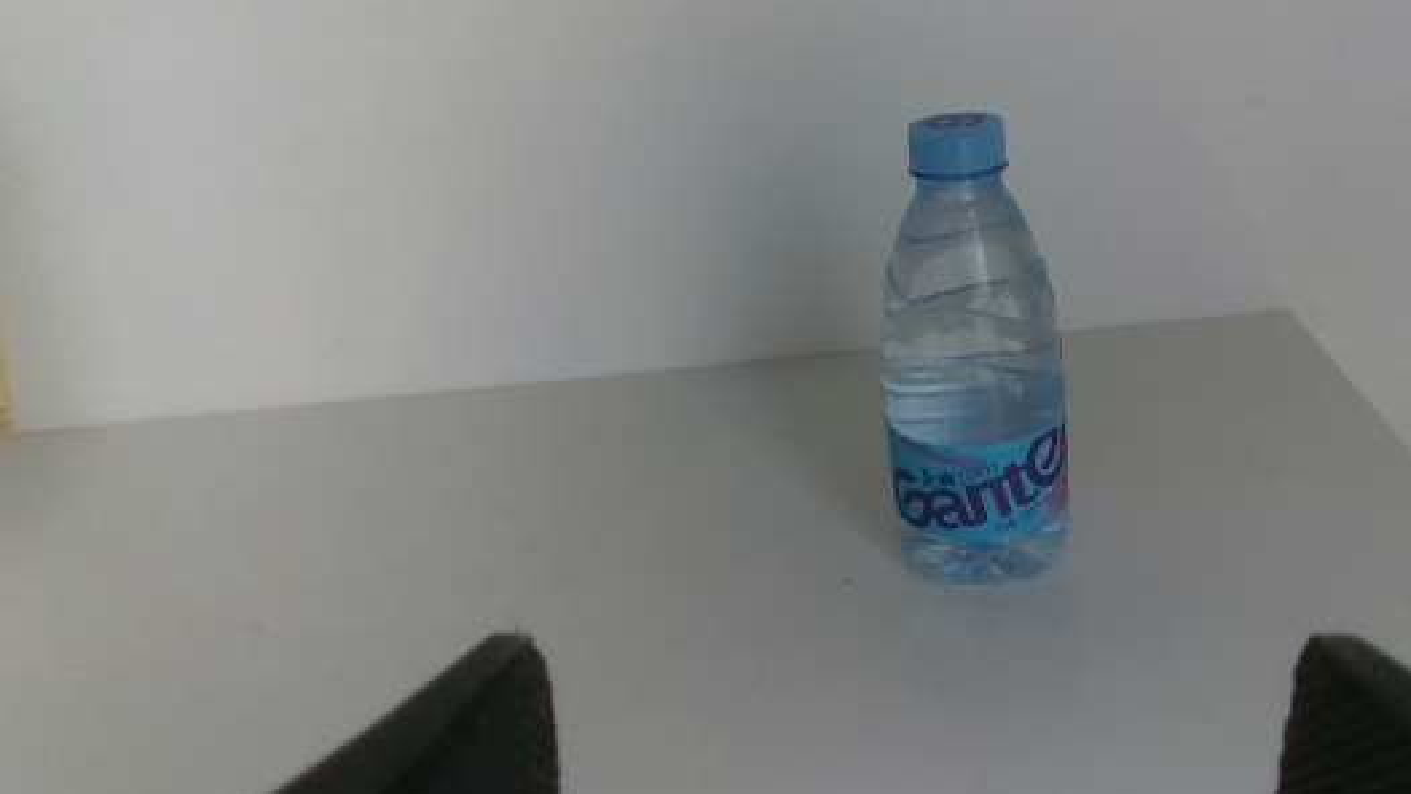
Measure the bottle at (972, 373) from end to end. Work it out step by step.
Physical span ~ 16.2 cm
Endpoints: (961, 113), (982, 579)
Span in the image = sqrt((982 - 961)**2 + (579 - 113)**2) = 466 px
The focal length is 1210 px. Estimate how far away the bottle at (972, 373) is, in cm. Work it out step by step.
Distance = focal length * physical span / span in the image = 1210 * 16.2 / 466 = 42.1 cm
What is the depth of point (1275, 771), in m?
0.344
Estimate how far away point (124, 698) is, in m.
0.423
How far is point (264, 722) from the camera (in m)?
0.404
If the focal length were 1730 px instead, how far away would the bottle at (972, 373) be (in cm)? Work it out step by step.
Distance = focal length * physical span / span in the image = 1730 * 16.2 / 466 = 60.1 cm
